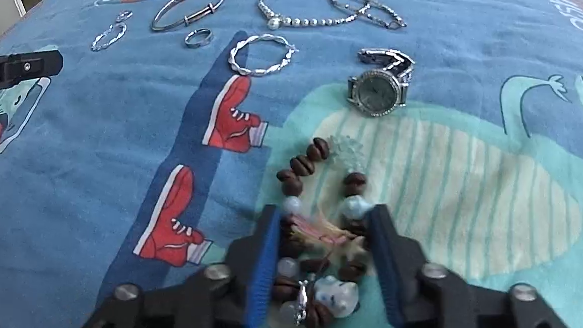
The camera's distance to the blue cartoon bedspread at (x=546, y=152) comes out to 126 mm.
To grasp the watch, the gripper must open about 27 mm.
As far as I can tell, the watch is 149 mm from the camera.
